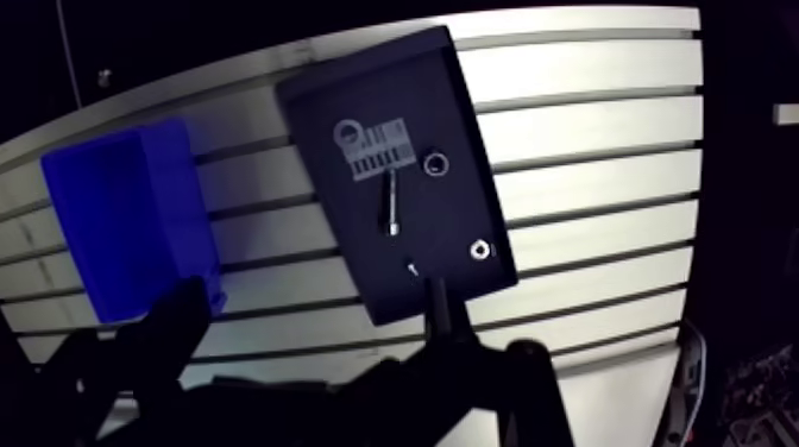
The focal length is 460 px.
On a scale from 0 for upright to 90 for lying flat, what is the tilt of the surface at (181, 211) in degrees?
2°
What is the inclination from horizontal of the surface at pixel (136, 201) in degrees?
1°
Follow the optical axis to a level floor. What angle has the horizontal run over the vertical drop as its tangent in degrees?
23°
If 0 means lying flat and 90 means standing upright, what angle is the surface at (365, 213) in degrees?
1°
